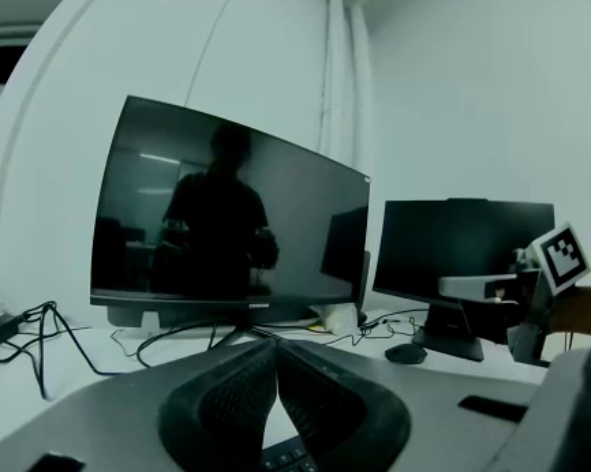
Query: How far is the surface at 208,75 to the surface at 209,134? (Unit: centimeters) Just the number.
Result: 40.0
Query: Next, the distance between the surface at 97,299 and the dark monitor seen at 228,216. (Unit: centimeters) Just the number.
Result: 26.7
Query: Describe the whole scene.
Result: Two monitors with dark screens stand on a white desk against a pale wall, and a person's silhouette is reflected in the one on the left. Black cables and a mouse lie on the desk, and a gripper's dark fingers point in from the bottom. On the right is another device carrying a black and white square marker.
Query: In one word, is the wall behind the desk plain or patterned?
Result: Plain
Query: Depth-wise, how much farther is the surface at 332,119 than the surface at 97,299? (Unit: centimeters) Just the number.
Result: 49.1
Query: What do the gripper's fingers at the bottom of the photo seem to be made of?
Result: They seem to be made of black plastic or rubber.
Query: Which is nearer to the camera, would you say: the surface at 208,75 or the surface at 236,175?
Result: surface at 236,175
